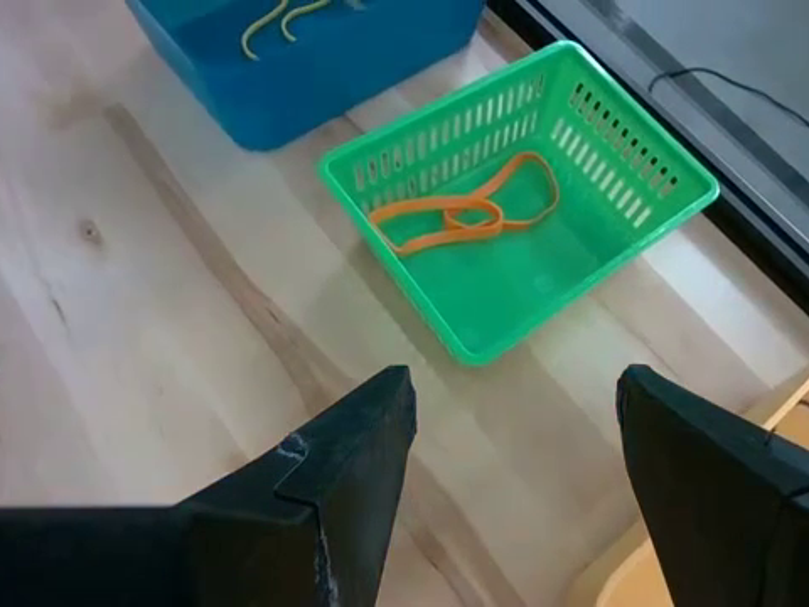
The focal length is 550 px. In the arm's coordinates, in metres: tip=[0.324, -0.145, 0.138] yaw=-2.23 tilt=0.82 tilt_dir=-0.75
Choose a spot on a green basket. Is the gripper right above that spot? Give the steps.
Green basket: at (610, 154)
Where the gripper would land: (463, 487)
Gap right in the picture ≈ 0.074 m
Gap up in the picture ≈ 0.165 m
Picture right, in the arm's axes = (cos(yaw), sin(yaw)) = (cos(-2.23), sin(-2.23)) = (-0.612, -0.790)
Picture up, in the arm's axes = (-sin(yaw), cos(yaw)) = (0.790, -0.612)
Move = gap right × picture right + gap up × picture up = 0.074 × (-0.612, -0.790) + 0.165 × (0.790, -0.612) = (0.085, -0.159) m
Target = tip + move = (0.324, -0.145) + (0.085, -0.159) = (0.409, -0.304) m
Distance to move = √(0.085² + (-0.159)²) = 0.180 m
Lined up (within 0.02 m)? 0.180 ≥ 0.02, so no
